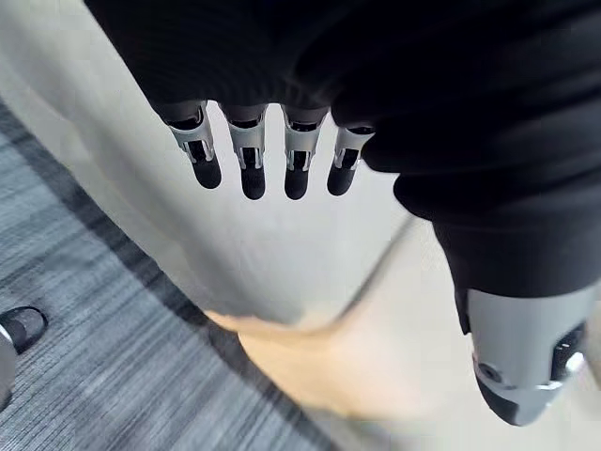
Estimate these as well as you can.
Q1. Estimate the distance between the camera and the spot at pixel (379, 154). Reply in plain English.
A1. The depth of the spot at pixel (379, 154) is 68 mm.

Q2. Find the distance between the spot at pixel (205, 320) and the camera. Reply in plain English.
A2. From the lens, the spot at pixel (205, 320) is about 648 mm away.

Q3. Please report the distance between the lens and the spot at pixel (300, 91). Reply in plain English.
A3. Relative to the camera, the spot at pixel (300, 91) sits at a depth of 73 mm.

